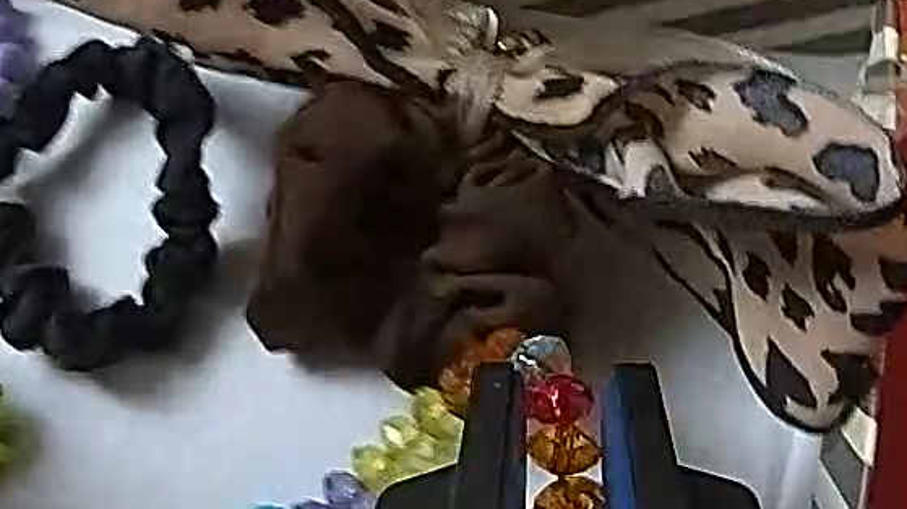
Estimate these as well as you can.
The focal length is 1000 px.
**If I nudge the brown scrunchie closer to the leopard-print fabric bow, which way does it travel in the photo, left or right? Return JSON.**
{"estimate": "right"}

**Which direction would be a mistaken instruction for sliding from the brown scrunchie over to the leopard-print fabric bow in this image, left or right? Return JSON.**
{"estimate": "left"}

